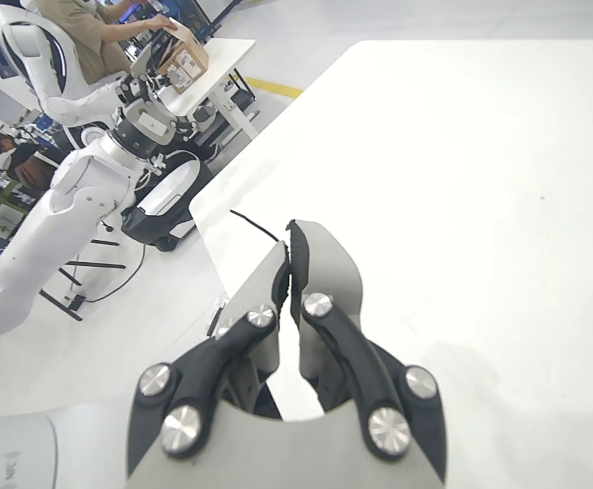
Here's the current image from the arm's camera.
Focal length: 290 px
Query: From the camera, how far is the spot at 227,158? Answer in m.
Result: Approximately 2.21 m.
Query: In the actual world, the spot at 568,338 is how far from the spot at 227,158? Answer in m.
Result: Approximately 2.28 m.
Query: So how far away from us is the spot at 364,68 in this picture? Answer in m.
Result: Approximately 0.56 m.
Query: What's the distance from my viewpoint to the spot at 568,338? Answer in m.
Result: Approximately 0.22 m.
Query: From where the camera sits, does the spot at 195,48 lie nearer than the spot at 213,251?
Result: No.
Query: Is the spot at 183,308 less than 0.89 m away from where the picture was taken?
Result: No.
Query: What is the distance between the spot at 364,68 and the spot at 197,264, measured point to point? Answer in m.
Result: Approximately 1.48 m.
